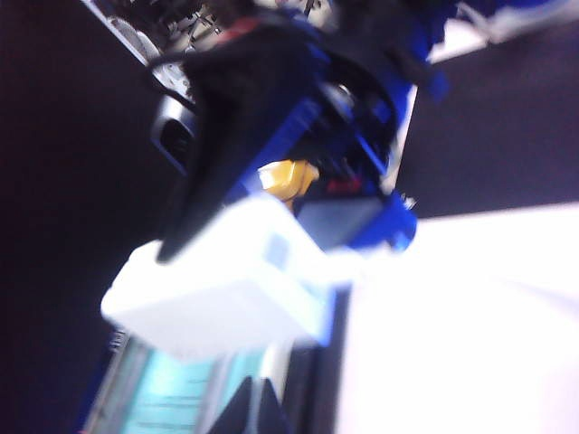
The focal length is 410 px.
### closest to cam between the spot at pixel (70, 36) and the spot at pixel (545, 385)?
spot at pixel (545, 385)

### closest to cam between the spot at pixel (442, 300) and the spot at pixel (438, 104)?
spot at pixel (442, 300)

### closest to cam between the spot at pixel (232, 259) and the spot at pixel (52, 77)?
spot at pixel (232, 259)

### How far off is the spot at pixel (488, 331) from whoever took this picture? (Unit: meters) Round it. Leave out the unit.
0.37

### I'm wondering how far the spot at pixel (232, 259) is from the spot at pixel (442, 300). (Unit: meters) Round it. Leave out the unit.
0.34

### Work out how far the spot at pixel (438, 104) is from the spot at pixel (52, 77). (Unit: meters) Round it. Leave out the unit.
0.47

